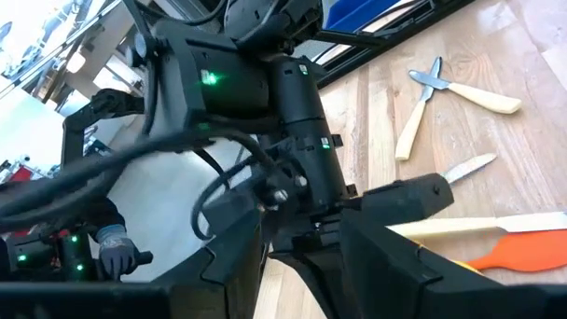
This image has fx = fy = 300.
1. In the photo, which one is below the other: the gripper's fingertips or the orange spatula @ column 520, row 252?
the orange spatula @ column 520, row 252
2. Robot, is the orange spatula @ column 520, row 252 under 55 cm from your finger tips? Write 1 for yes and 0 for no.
1
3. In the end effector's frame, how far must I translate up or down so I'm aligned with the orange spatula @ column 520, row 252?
down by 11.0 cm
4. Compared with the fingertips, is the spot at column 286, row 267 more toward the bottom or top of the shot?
bottom
